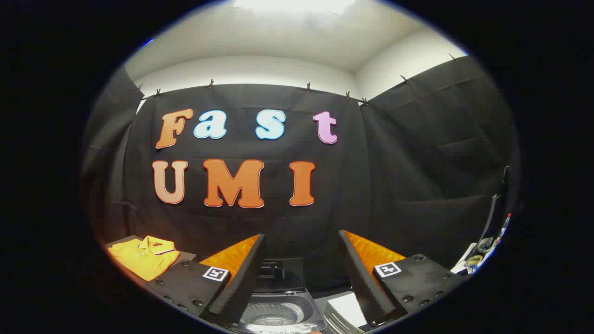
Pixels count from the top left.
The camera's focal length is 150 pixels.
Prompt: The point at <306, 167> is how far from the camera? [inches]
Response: Approximately 37.1 inches.

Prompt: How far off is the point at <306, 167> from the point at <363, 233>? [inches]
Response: Around 29.8 inches, point to point.

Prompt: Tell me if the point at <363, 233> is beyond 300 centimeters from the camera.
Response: no

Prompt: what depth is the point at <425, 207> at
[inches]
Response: 25.7 inches or so.

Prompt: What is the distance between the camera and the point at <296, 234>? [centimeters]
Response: It's roughly 87.9 centimeters from the lens.

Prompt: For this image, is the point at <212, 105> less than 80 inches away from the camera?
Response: yes

